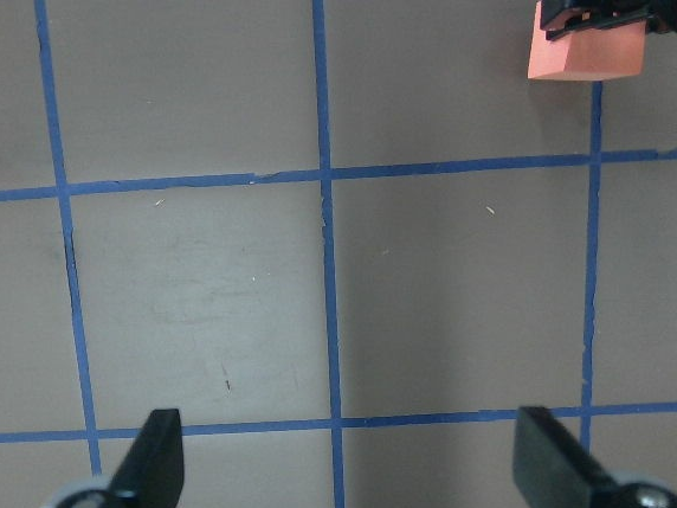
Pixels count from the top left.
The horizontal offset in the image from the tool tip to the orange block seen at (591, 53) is 19.4 centimetres right.
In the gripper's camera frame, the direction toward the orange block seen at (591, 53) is up.
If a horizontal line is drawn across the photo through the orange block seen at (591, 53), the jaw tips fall below it.
